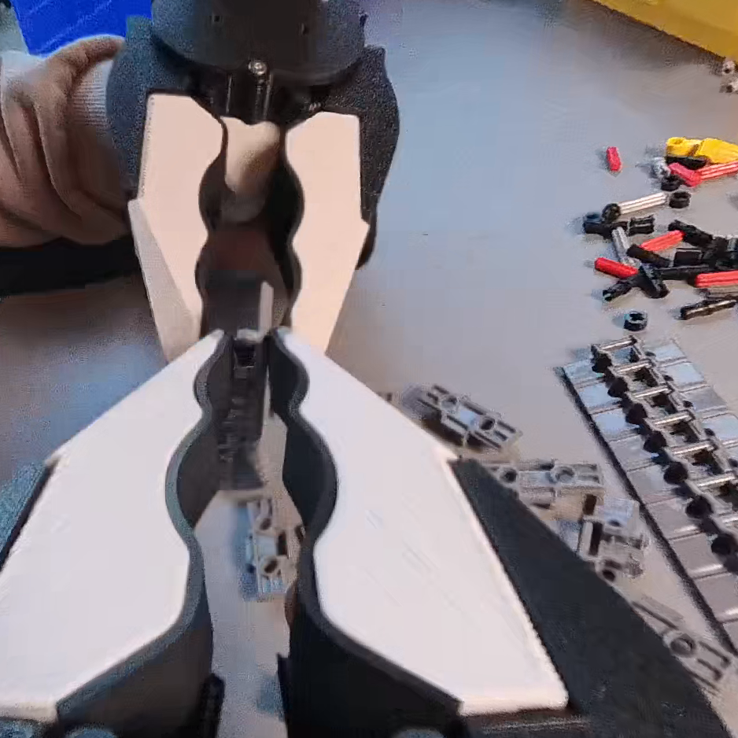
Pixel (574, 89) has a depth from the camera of 38.9 cm.
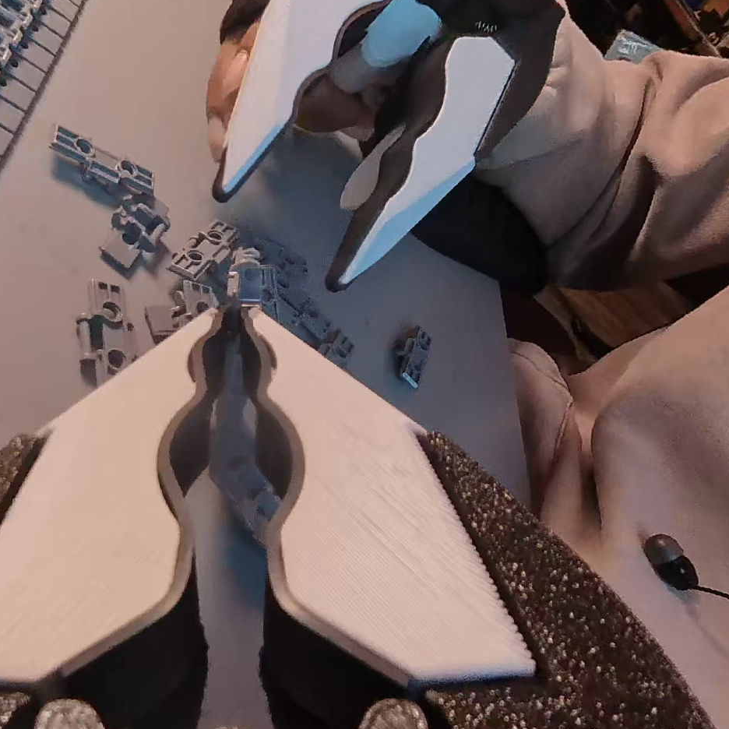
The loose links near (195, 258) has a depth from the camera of 21.4 cm.
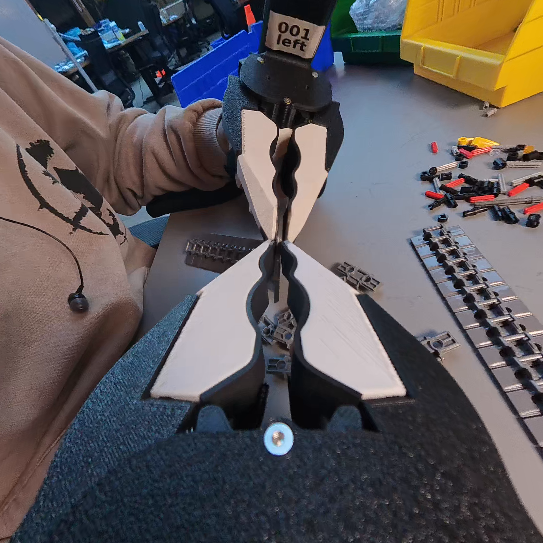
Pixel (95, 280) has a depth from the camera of 24.5 cm.
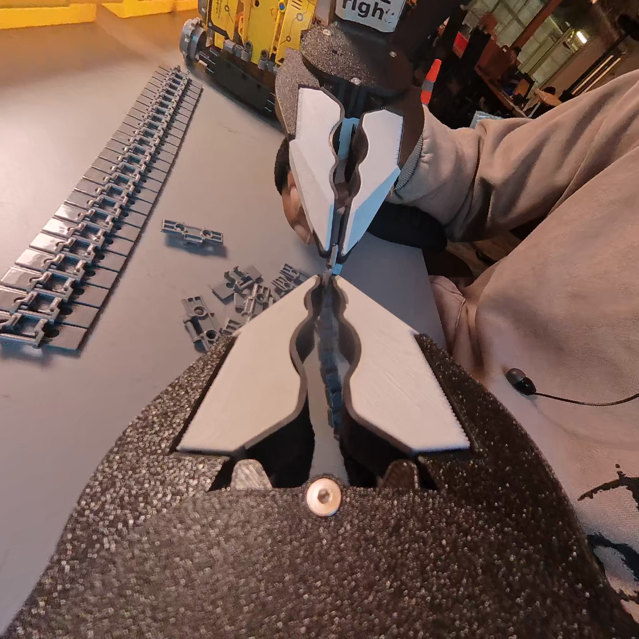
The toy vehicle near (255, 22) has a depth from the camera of 28.1 cm.
